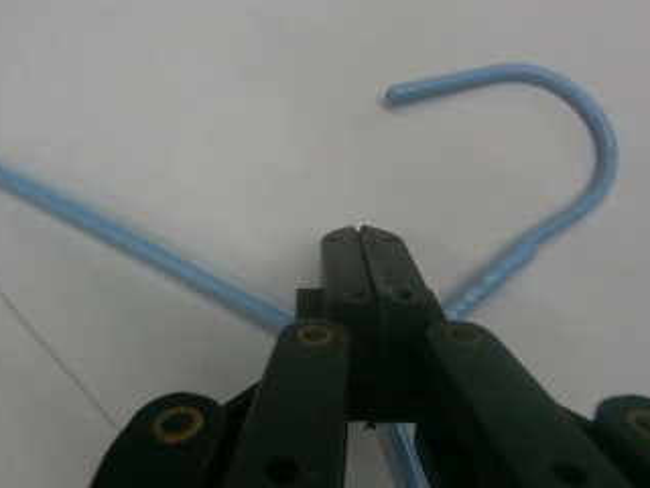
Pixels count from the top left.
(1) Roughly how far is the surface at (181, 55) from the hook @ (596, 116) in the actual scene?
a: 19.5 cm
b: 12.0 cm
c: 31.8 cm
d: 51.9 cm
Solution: b
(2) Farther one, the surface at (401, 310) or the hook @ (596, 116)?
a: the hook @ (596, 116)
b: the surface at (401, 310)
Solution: a
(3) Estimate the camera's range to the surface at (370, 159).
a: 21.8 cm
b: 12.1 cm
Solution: b
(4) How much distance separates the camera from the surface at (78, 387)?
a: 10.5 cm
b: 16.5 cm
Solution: a
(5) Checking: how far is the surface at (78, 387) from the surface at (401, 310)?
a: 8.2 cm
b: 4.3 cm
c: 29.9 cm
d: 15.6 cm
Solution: a
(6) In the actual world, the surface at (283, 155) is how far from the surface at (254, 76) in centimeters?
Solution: 2.6 cm
